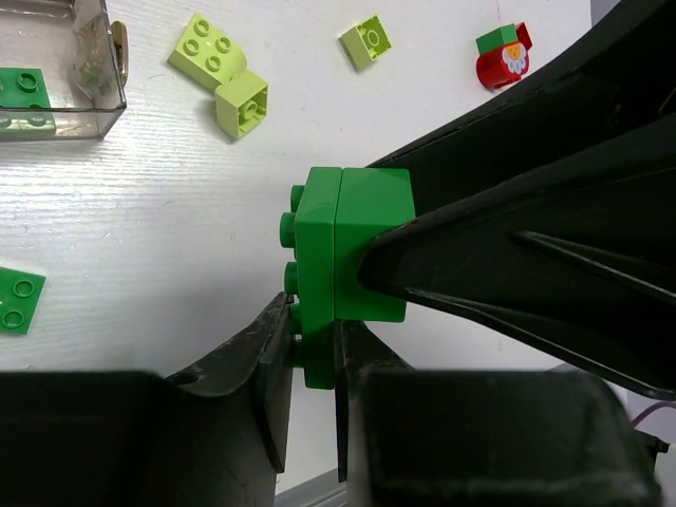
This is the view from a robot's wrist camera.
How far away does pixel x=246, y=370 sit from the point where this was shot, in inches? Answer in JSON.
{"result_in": 3.1}
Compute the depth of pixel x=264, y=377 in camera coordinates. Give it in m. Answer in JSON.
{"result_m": 0.078}
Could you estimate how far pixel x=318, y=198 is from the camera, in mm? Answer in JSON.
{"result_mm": 107}
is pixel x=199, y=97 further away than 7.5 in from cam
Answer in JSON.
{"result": true}
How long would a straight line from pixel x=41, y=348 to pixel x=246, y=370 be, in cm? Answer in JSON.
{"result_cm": 21.5}
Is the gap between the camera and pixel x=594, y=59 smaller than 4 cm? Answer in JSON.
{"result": false}
